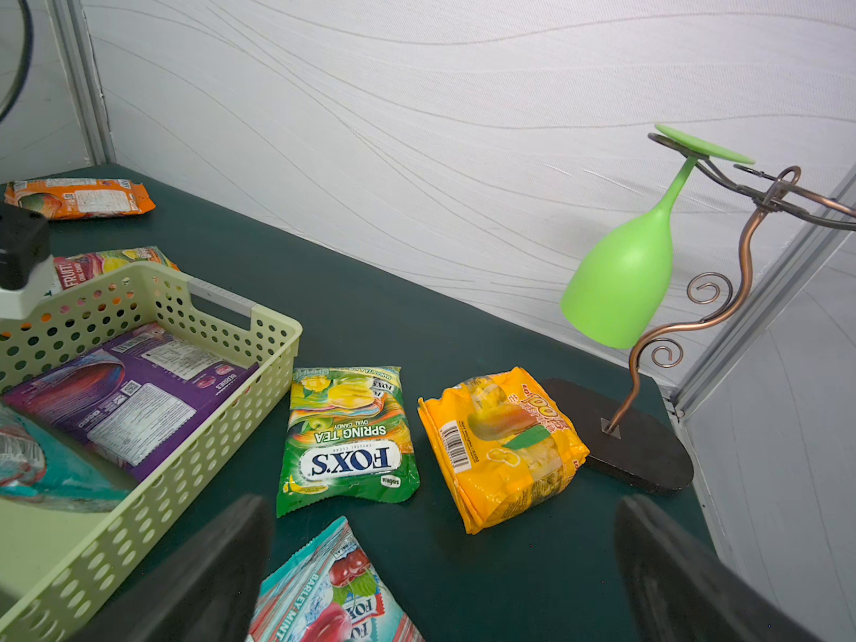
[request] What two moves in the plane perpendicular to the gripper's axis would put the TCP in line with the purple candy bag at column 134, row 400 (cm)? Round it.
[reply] Shift 29 centimeters to the left and 13 centimeters down.
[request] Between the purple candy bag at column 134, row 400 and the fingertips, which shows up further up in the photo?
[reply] In the photo, the purple candy bag at column 134, row 400 appears further up.
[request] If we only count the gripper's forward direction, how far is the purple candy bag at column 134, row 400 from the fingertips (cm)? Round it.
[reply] Roughly 21 centimeters ahead of the tips.
